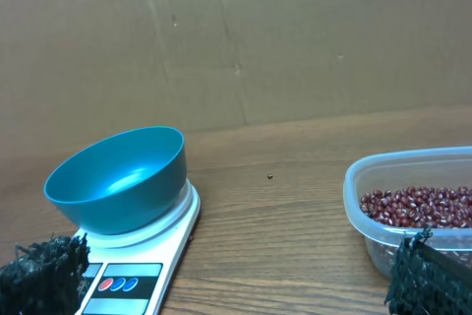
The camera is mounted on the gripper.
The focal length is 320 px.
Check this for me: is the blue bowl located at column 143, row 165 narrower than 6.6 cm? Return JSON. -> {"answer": false}
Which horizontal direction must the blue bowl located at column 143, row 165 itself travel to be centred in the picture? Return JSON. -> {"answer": "right"}
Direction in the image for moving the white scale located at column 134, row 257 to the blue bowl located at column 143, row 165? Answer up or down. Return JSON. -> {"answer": "up"}
